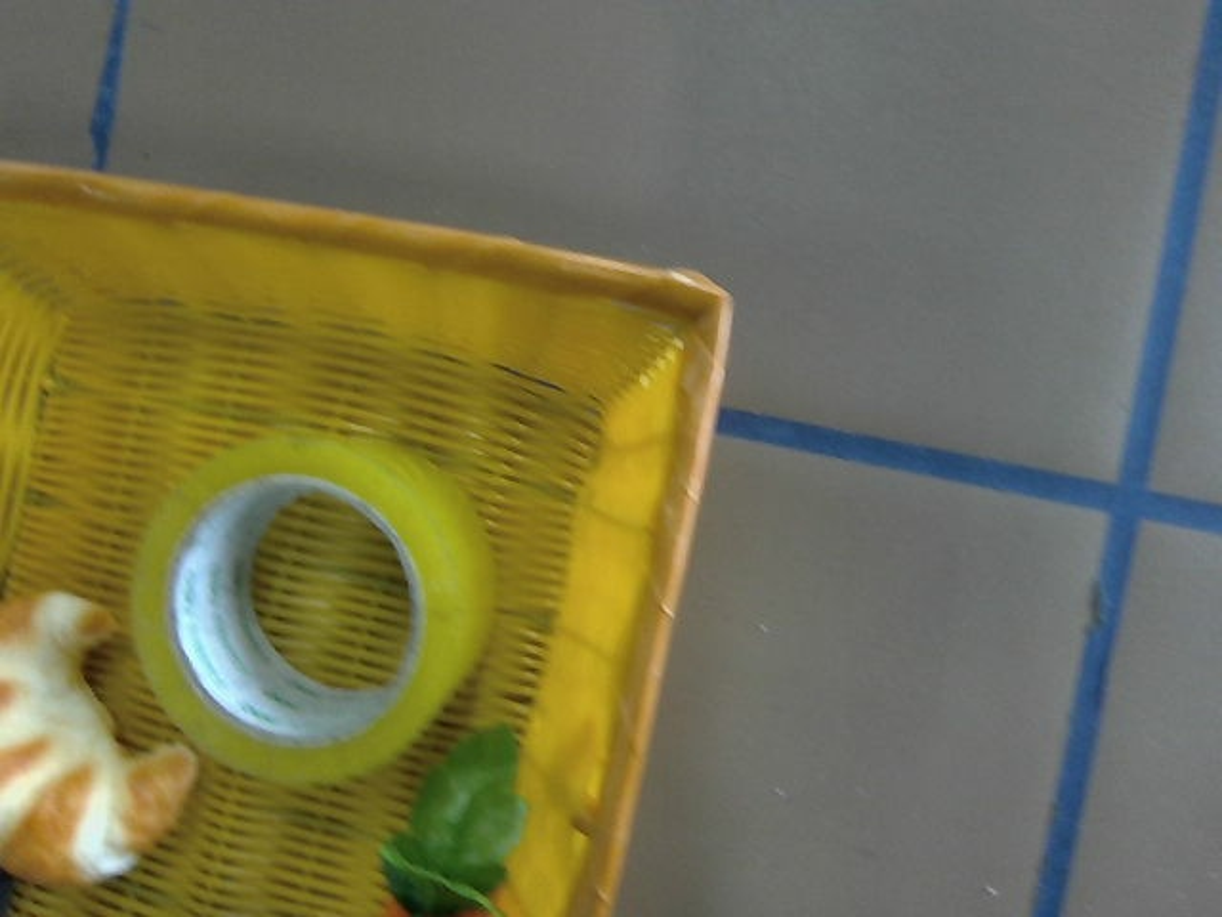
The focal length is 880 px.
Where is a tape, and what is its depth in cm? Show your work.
Location: (270, 721)
Opposite edges: (134, 602), (489, 618)
Size in pixels = sqrt((489 - 134)^2 + (618 - 602)^2) = 355 px
Actual size: about 11.2 cm
Distance from the camera = focal length * actual size / size in pixels = 880 * 11.2 / 355 = 27.8 cm
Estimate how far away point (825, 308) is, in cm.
31.5
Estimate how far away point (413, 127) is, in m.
0.33
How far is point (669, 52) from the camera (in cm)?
32.4
